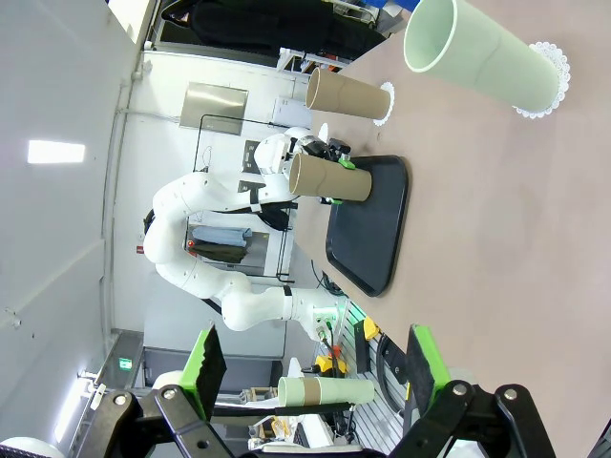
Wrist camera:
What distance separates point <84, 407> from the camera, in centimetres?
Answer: 304.9
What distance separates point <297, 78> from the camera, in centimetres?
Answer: 420.9
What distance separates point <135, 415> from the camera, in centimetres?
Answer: 8.8
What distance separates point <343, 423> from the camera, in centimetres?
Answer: 97.2
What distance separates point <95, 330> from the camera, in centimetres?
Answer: 368.2
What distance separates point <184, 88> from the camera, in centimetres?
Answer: 386.3
